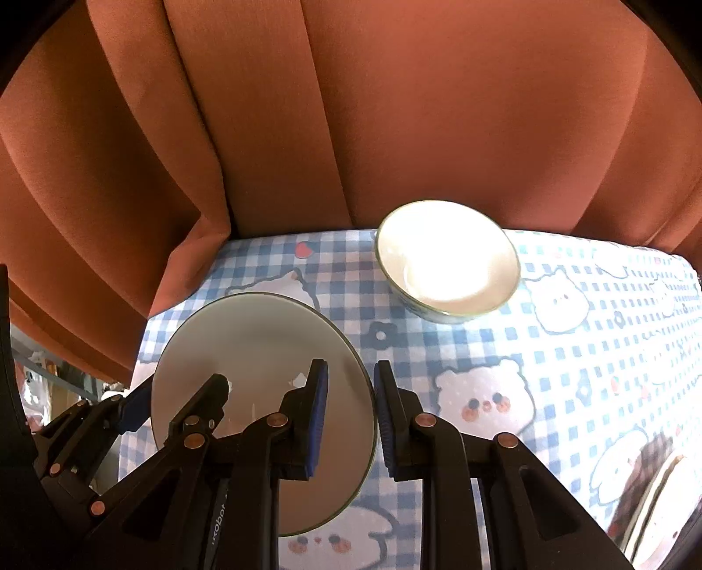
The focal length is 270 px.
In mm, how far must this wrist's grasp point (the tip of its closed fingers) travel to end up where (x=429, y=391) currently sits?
113

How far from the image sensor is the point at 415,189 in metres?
0.260

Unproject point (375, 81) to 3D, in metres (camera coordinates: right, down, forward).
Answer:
(0.021, -0.168, 0.156)

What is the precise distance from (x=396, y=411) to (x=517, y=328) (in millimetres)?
217

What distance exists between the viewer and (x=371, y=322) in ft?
0.821

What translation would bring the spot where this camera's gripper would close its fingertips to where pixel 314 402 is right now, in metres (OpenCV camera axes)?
(-0.012, -0.003, -0.044)

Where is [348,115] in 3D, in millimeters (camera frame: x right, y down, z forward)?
(0, -152, 184)

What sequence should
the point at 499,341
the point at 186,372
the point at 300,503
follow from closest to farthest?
the point at 300,503 < the point at 186,372 < the point at 499,341

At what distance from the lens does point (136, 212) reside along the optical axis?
250 millimetres

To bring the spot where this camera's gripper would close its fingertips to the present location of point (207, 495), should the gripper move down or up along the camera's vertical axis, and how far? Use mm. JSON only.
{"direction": "down", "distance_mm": 17}

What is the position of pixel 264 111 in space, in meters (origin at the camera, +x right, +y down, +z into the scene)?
(-0.064, -0.144, 0.162)

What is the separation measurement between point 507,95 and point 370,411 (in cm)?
26.0

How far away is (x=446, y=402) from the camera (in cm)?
20.5

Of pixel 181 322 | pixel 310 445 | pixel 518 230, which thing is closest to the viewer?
pixel 310 445

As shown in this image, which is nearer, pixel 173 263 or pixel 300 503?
pixel 300 503

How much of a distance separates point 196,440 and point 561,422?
28.2 centimetres

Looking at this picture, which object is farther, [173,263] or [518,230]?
[518,230]

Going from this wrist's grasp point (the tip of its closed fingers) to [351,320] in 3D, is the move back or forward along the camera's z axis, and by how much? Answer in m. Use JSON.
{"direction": "forward", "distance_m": 0.123}

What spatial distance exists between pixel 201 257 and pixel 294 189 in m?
0.119

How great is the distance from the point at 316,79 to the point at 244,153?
0.088 m

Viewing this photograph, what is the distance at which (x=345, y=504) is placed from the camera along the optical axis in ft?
0.280

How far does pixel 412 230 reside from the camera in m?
0.236

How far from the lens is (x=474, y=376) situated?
214 mm

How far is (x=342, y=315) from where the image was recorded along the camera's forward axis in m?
0.256

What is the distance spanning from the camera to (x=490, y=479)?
58 millimetres

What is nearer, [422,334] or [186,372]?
[186,372]

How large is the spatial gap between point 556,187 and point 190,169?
1.264 ft
